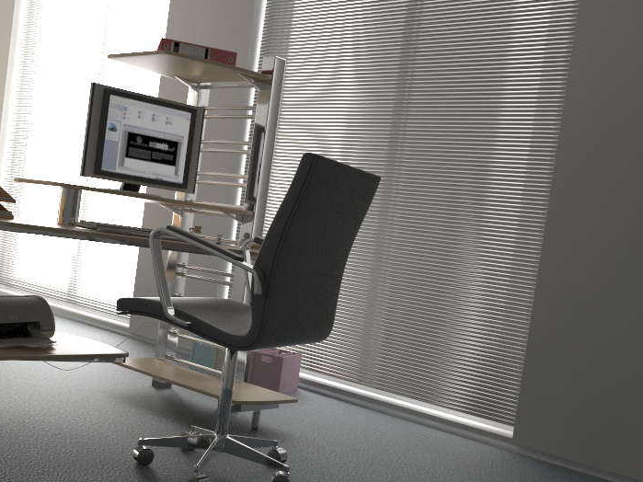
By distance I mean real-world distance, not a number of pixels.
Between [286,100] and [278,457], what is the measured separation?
2.50m

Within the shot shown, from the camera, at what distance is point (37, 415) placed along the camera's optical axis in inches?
120

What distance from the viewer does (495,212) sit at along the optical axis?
385 cm

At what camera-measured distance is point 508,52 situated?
3891 millimetres

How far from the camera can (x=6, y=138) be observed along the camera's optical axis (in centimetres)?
672

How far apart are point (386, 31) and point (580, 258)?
1.62 meters

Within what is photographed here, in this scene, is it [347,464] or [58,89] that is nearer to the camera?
[347,464]

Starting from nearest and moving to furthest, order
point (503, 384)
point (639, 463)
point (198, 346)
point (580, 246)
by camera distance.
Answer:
point (639, 463)
point (580, 246)
point (503, 384)
point (198, 346)

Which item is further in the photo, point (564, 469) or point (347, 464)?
point (564, 469)

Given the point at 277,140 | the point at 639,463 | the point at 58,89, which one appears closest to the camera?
the point at 639,463

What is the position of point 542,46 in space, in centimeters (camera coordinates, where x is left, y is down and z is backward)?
(-100, -88, -379)

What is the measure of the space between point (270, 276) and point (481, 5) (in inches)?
88.5

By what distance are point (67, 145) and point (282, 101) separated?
2227mm

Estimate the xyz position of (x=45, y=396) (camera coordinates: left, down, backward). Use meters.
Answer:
(1.16, 0.65, -3.36)

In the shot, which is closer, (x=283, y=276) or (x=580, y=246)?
(x=283, y=276)

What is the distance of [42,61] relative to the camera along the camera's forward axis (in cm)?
651

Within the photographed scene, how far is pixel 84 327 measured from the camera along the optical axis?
5.49 metres

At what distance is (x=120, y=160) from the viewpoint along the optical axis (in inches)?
132

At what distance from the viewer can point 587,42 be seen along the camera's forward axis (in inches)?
141

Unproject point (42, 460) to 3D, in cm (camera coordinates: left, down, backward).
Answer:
(88, 69, -251)

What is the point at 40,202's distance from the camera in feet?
20.8

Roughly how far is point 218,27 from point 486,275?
238 cm

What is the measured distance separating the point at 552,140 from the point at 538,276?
0.62 meters
